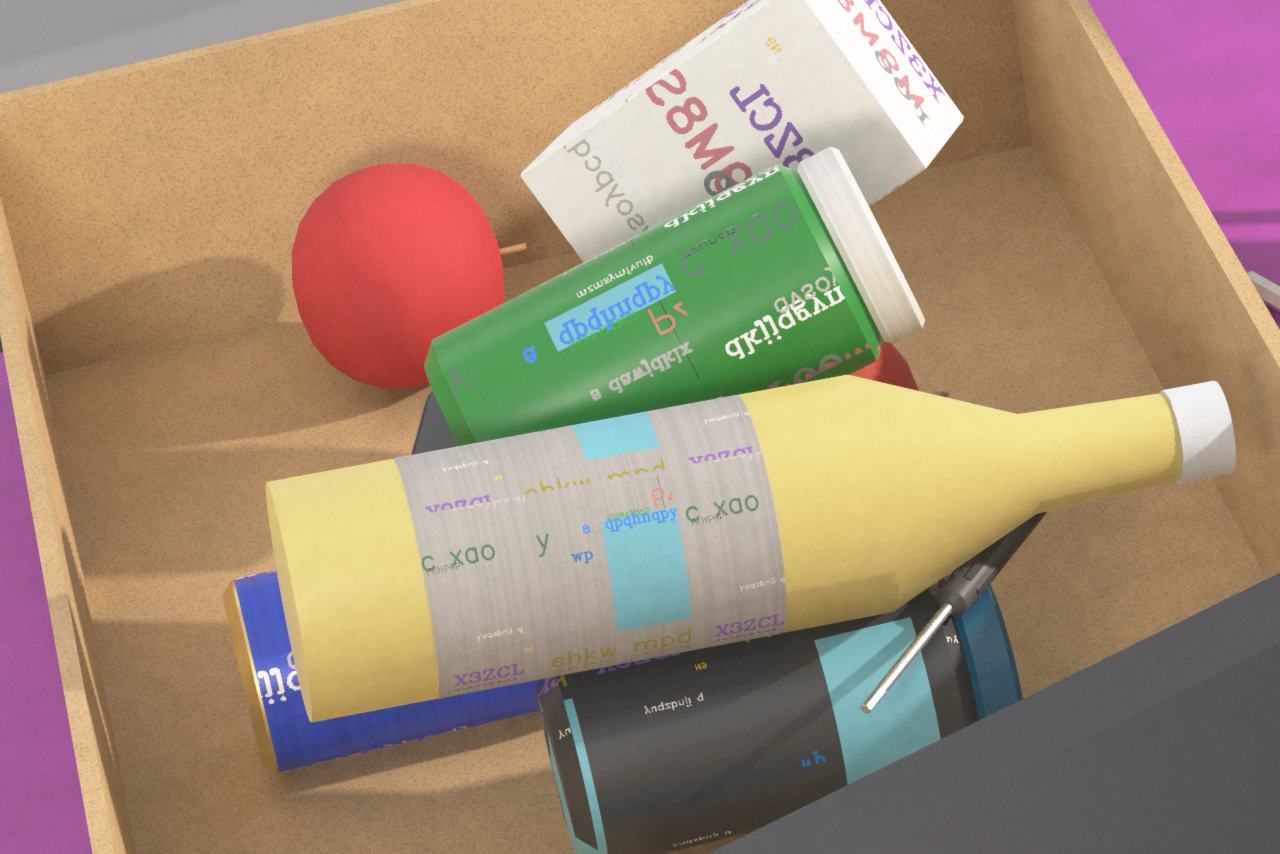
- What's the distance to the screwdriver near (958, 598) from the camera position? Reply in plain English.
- Depth: 1.77 m.
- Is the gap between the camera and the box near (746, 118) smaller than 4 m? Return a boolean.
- true
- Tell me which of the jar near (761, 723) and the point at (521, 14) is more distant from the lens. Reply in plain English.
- The point at (521, 14), by depth.
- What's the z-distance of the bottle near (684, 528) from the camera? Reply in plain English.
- Its depth is about 1.72 m.
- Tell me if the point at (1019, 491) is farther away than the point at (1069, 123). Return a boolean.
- false
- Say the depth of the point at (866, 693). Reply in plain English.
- The camera is 1.76 m from the point at (866, 693).
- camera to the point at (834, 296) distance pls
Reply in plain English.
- About 1.79 m from the camera.
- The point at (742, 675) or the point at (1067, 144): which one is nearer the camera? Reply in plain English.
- The point at (742, 675) is nearer the lens.
